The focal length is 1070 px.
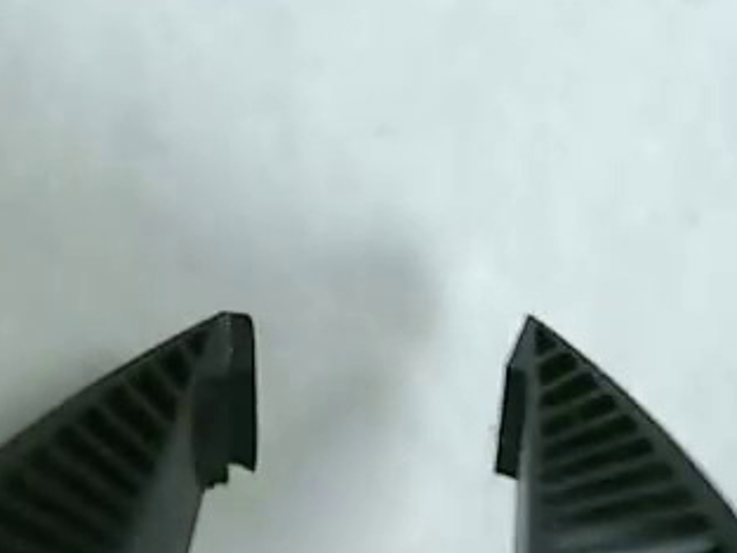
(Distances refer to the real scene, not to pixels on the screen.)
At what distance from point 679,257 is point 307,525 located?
6.2cm

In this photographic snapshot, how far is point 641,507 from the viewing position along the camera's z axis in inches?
3.95

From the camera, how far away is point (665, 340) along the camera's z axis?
0.150 m

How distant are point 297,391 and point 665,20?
7.2 centimetres

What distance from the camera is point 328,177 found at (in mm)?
143

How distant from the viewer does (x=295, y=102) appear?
0.142m

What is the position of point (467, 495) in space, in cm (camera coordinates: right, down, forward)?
(1.3, 2.9, 14.6)

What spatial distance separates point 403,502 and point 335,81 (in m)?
0.056

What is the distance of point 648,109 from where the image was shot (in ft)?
0.492

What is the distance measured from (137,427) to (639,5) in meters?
0.092

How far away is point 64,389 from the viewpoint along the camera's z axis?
0.137 m

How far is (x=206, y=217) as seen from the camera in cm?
14.0

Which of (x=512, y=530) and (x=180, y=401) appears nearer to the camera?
(x=180, y=401)

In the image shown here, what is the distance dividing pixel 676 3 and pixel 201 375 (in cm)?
8.7

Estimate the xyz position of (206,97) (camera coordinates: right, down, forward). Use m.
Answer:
(-0.022, -0.024, 0.140)

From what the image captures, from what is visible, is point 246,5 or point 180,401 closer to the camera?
point 180,401

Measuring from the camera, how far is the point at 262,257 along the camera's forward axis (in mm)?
141

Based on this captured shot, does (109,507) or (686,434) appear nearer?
(109,507)

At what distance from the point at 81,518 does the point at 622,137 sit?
0.092m

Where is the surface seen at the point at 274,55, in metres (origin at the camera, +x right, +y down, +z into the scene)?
(-0.013, -0.030, 0.141)

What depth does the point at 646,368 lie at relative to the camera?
150 mm
